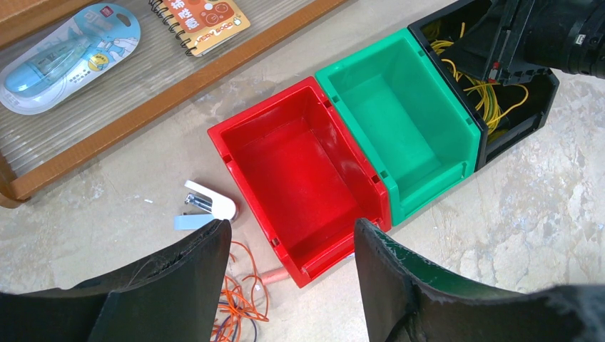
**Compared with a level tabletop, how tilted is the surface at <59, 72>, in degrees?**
29

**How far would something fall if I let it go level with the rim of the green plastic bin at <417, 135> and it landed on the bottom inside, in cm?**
7.7

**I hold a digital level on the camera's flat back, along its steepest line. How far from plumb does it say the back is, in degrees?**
78

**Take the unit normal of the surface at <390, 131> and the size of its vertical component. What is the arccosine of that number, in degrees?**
0

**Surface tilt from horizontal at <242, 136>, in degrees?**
89

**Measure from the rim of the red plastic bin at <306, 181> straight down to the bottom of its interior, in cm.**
7.7

